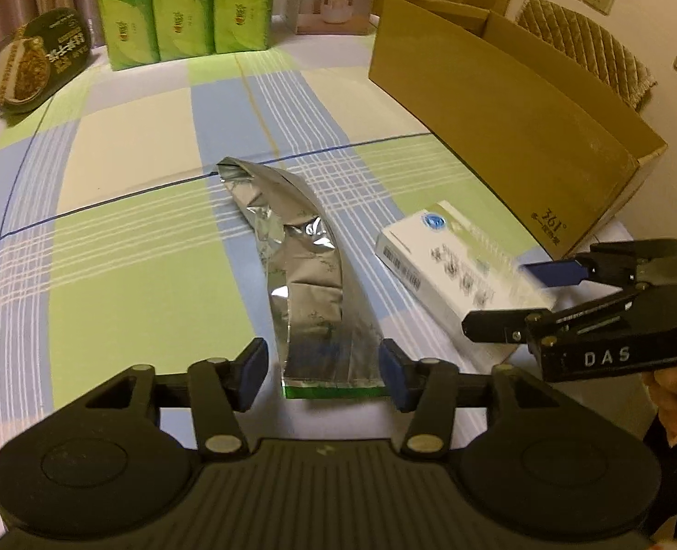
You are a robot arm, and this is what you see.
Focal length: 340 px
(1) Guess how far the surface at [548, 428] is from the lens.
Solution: 5.9 cm
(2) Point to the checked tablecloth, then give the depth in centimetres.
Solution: [124, 226], 23.5 cm
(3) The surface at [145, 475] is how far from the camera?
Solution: 4.7 cm
